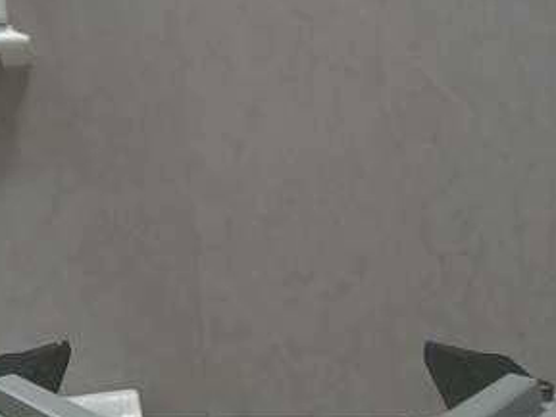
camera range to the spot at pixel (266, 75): 86.3 cm
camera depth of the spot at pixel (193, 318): 85.0 cm
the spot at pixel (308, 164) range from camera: 88.5 cm
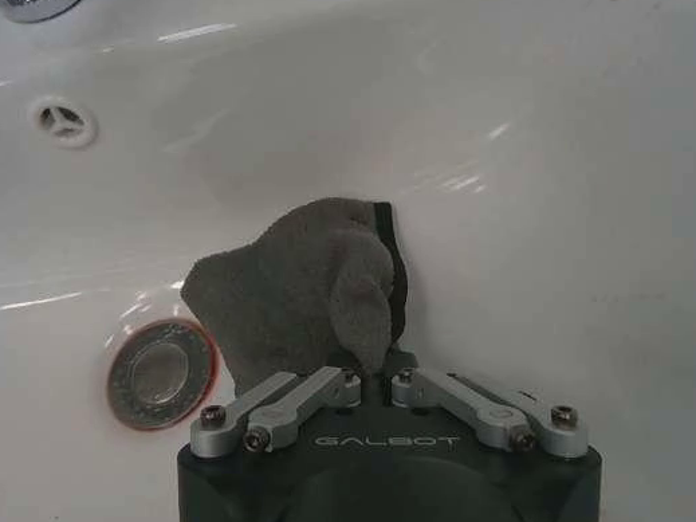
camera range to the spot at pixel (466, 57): 22.2 cm
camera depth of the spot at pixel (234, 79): 22.7 cm
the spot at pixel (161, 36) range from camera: 21.3 cm
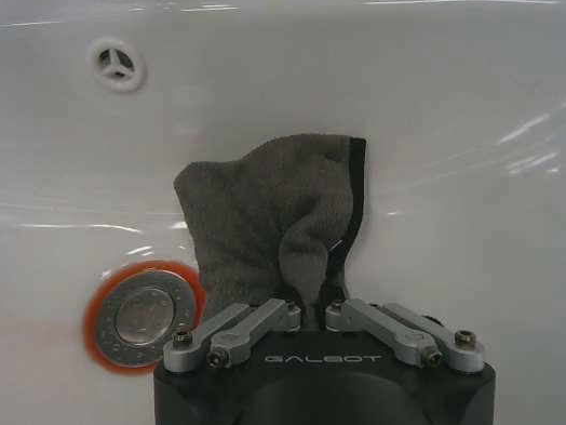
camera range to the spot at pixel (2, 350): 27.5 cm
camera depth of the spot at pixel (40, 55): 23.3 cm
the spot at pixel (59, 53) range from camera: 23.0 cm
